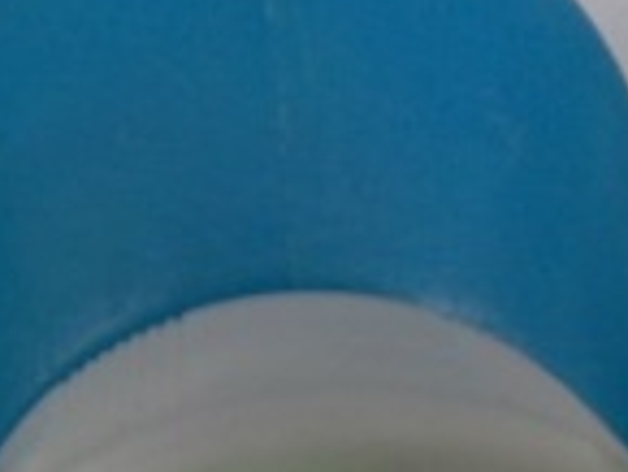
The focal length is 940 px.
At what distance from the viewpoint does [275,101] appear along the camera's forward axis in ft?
0.27

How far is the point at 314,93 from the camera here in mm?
84

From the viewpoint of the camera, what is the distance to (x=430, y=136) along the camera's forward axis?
0.283 ft

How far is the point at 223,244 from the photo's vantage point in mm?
78

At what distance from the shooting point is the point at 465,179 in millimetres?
86

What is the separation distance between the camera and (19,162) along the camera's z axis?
8.1 centimetres

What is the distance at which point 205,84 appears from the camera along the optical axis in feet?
0.27

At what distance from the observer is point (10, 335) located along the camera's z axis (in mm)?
77

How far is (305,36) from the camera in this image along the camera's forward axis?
0.09m
